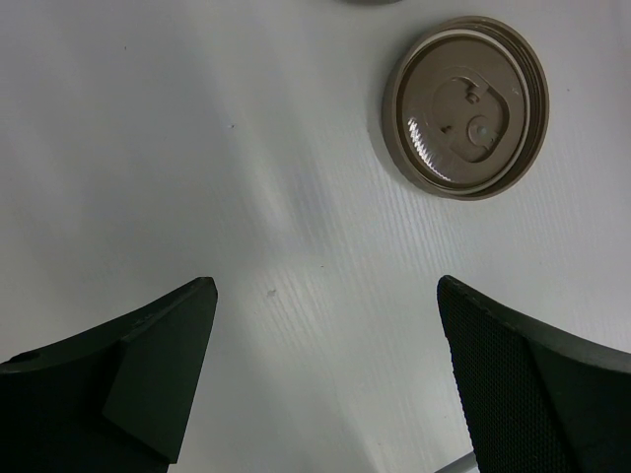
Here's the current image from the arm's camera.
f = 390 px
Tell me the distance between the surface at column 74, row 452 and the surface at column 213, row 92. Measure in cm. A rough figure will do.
approx. 20 cm
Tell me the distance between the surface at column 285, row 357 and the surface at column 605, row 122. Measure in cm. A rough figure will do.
approx. 30 cm
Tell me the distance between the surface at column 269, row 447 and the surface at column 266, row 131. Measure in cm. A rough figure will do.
approx. 21 cm
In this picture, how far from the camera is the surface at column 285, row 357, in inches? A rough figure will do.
approx. 10 in
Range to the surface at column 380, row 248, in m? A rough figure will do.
approx. 0.26 m
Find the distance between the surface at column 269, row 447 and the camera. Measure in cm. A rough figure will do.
approx. 26 cm
